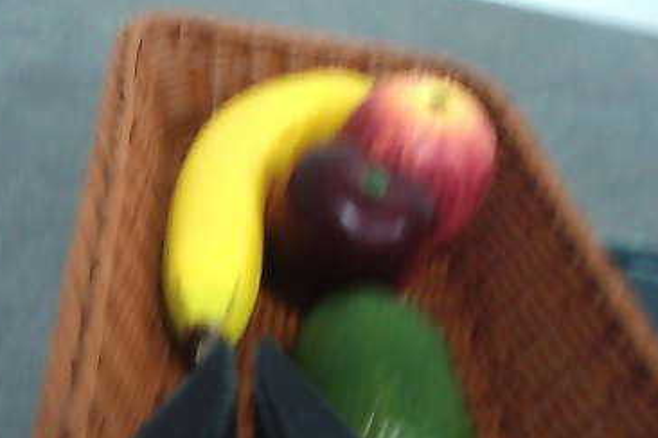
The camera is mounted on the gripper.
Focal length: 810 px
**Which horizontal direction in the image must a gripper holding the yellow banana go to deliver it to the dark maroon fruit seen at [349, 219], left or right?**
Right

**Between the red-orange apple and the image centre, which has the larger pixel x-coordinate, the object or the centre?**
The object

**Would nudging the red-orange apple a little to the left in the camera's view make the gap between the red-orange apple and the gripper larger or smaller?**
Smaller

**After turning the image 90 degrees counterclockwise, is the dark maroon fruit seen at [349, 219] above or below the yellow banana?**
Above

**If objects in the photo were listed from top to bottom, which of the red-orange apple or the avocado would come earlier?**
The red-orange apple

